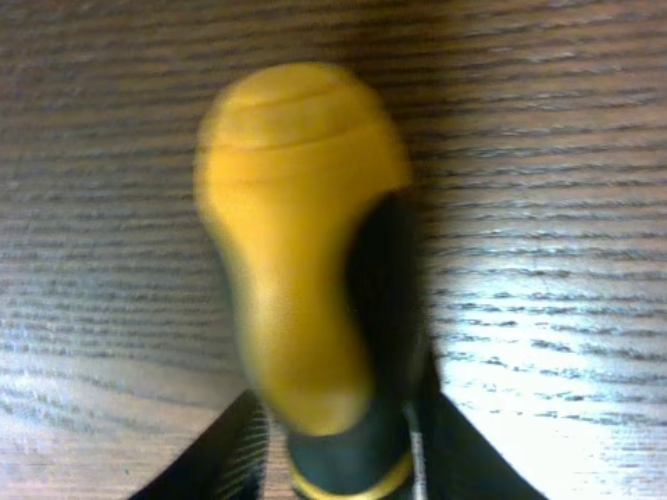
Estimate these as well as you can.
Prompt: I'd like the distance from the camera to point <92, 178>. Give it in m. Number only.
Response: 0.084

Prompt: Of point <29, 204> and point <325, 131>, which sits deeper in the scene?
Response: point <29, 204>

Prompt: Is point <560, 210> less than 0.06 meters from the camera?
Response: no

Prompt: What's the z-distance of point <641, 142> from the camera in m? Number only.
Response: 0.073

